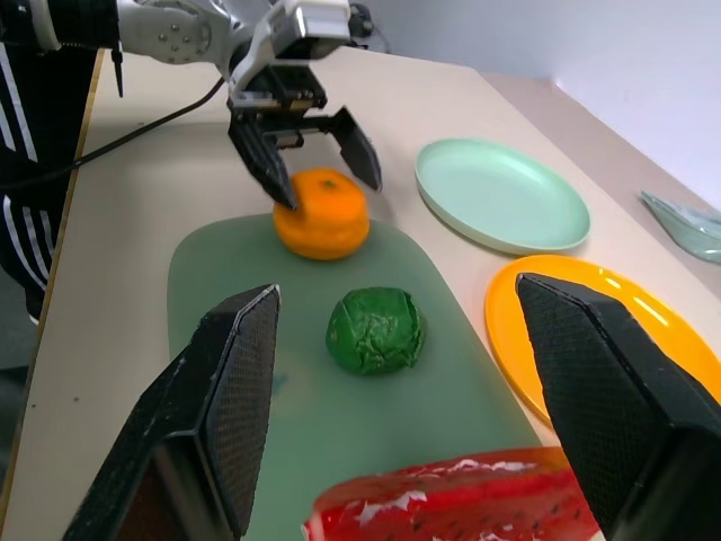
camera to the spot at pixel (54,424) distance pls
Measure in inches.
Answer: 9.1
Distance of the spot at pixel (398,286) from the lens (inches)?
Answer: 14.1
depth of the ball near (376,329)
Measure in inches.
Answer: 10.5
